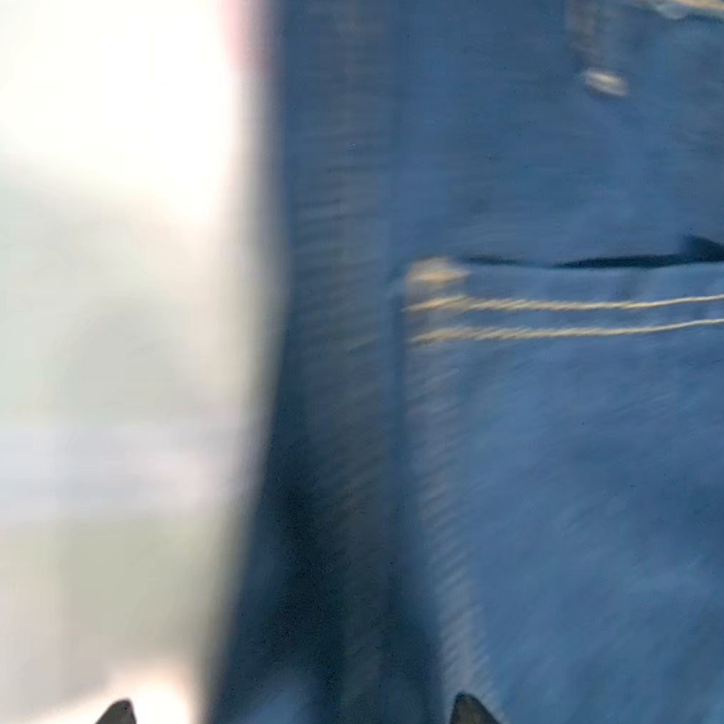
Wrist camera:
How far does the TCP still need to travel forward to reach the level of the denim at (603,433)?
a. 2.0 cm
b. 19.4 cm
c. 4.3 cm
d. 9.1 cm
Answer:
c. 4.3 cm
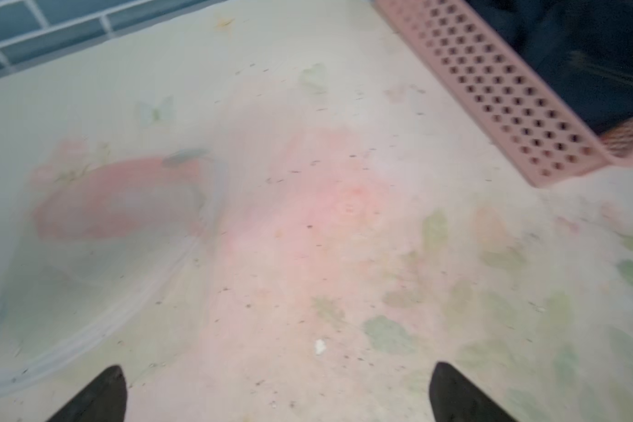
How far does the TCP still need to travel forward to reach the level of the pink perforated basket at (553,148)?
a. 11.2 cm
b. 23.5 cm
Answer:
b. 23.5 cm
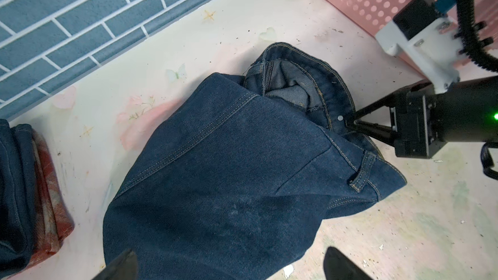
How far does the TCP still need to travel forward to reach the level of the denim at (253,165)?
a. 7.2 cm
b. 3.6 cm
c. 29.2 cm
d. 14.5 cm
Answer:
d. 14.5 cm
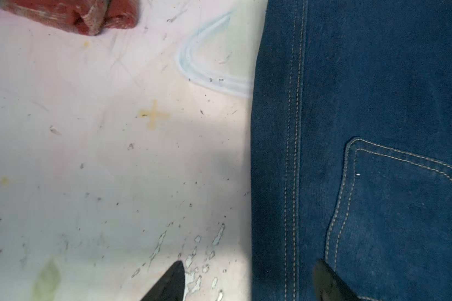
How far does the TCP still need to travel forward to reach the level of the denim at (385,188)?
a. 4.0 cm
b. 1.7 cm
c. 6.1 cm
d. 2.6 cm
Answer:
c. 6.1 cm
